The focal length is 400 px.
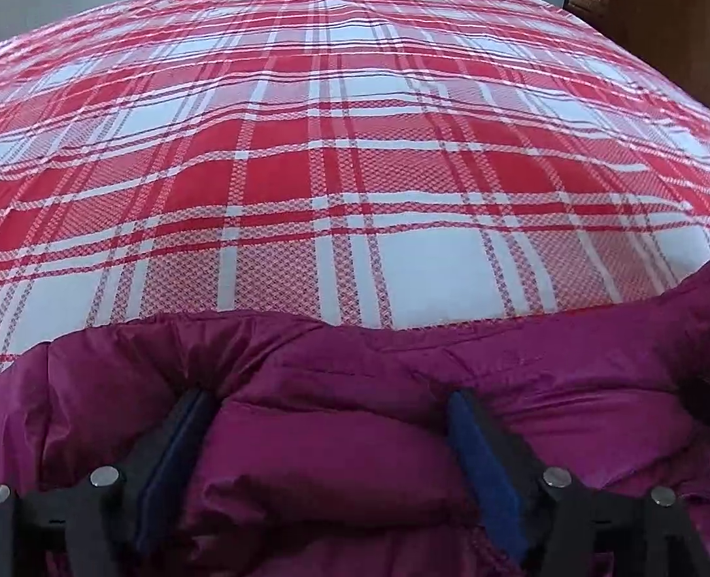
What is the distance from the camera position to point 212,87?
0.826 ft

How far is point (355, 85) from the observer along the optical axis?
24.9cm

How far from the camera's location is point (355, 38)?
318 millimetres

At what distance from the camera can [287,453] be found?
92 millimetres

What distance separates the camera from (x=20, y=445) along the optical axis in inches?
3.14

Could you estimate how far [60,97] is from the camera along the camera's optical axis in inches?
10.66

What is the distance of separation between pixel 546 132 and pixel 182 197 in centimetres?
22.4

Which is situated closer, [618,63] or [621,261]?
[621,261]

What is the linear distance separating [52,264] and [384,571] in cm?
18.8

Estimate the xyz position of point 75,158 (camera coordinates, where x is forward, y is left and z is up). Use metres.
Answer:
(0.209, 0.184, 0.087)

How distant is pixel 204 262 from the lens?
15.3 centimetres

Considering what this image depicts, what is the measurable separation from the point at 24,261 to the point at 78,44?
0.44m

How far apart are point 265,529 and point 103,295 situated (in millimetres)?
117

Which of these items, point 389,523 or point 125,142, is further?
point 125,142

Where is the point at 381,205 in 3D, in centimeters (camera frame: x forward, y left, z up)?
(17.4, -1.2, 3.6)

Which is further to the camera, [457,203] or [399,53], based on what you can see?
[399,53]

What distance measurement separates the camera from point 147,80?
27.4cm

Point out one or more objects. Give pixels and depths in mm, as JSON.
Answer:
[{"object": "purple jacket", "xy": [323, 493], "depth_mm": 87}, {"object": "bed", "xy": [297, 153], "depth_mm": 197}]
